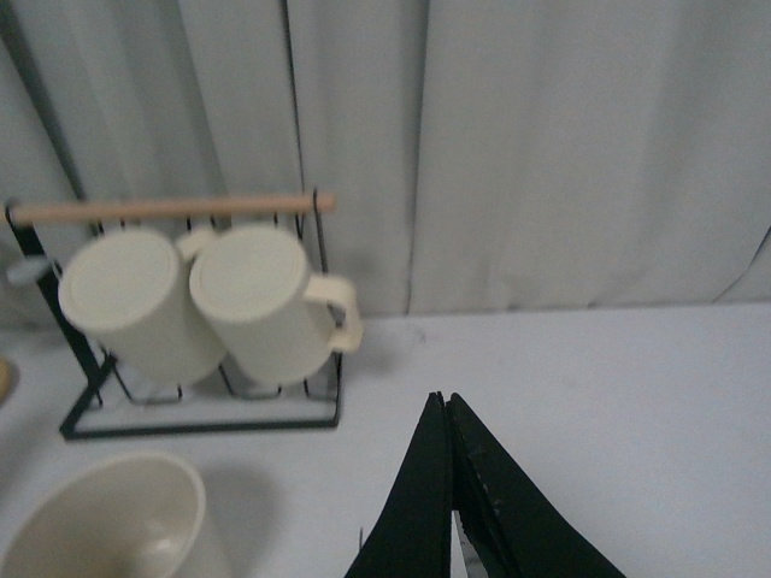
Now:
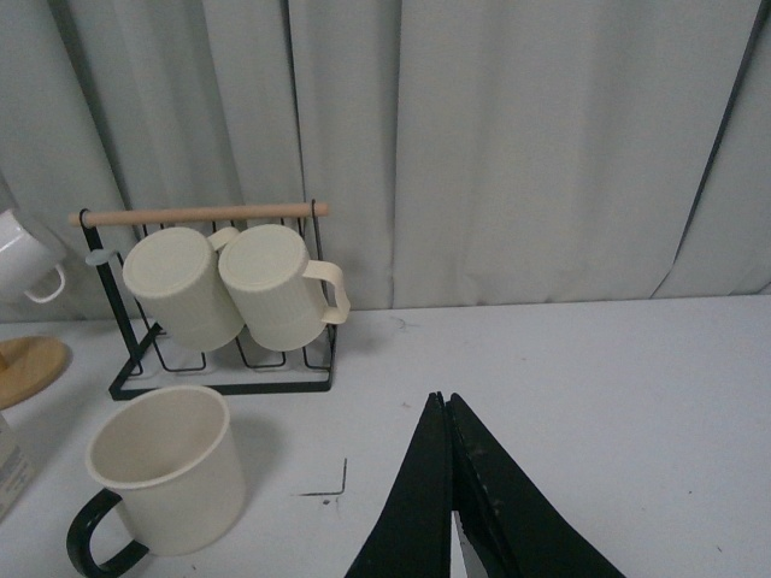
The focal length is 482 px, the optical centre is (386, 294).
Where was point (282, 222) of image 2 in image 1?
[275, 218]
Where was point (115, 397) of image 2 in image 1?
[67, 438]
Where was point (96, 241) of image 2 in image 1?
[33, 242]
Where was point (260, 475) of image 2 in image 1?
[251, 554]
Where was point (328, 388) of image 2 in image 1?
[334, 425]
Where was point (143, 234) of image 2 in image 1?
[98, 229]
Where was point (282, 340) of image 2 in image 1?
[276, 371]
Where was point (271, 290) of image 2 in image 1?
[261, 319]
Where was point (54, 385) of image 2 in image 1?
out of view
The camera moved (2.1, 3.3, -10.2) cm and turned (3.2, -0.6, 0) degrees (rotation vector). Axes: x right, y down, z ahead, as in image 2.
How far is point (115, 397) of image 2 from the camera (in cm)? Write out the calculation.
Match in image 1: (67, 438)
Lens distortion: small
Without the rotation = (67, 438) rotated by (-3.2, 0.6, 0) degrees = (68, 467)
Disparity in y = 467 - 397 = 70 px
Pixels from centre = 467 - 294 = 173 px
Depth = (focal length * move down - pixels from centre * move ahead) / disparity = (482 * 3.3 - 173 * (-10.2)) / 70 = (1590.6 - (-1764.6)) / 70 = 3355.2 / 70 = 47.9 cm
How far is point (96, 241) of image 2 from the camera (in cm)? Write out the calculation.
Match in image 1: (33, 242)
Lens distortion: small
Without the rotation = (33, 242) rotated by (-3.2, 0.6, 0) degrees = (42, 269)
Disparity in x = 42 - 96 = -54 px
Pixels from centre = 42 - 386 = -344 px
Depth = (focal length * move right - pixels from centre * move ahead) / disparity = (482 * 2.1 - (-344) * (-10.2)) / (-54) = (1012.2 - 3508.8) / (-54) = -2496.6 / (-54) = 46.2 cm
